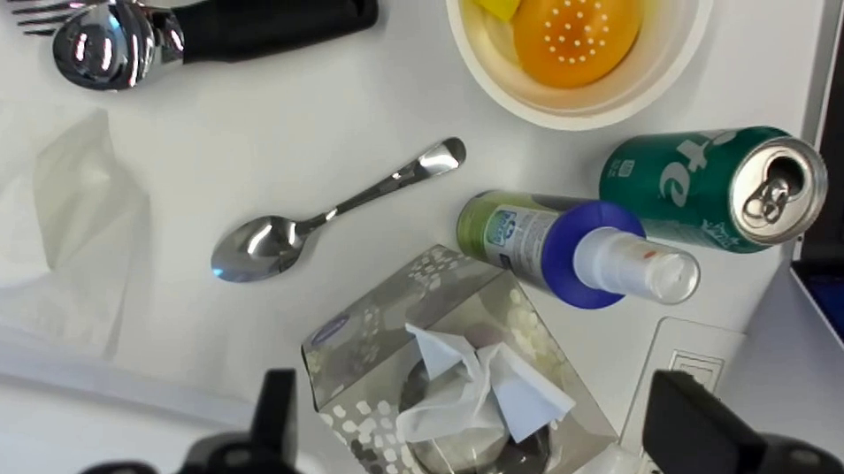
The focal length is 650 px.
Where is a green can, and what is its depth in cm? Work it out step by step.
Position in the image: (715, 187)
Edges: (709, 131), (718, 247)
Apparent span = √((718 - 709)² + (247 - 131)²) = 116 px
Physical span ≈ 6.2 cm
Depth = focal length · physical span / apparent span = 650 · 6.2 / 116 = 34.7 cm
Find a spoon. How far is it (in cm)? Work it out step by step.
Position in the image: (272, 246)
Edges: (212, 270), (465, 158)
Apparent span = √((465 - 212)² + (270 - 158)²) = 277 px
Physical span ≈ 17.7 cm
Depth = focal length · physical span / apparent span = 650 · 17.7 / 277 = 41.5 cm
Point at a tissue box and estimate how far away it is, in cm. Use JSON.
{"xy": [468, 399], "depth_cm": 28.6}
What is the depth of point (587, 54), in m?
0.381
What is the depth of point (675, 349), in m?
0.478
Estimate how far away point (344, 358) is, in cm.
34.4
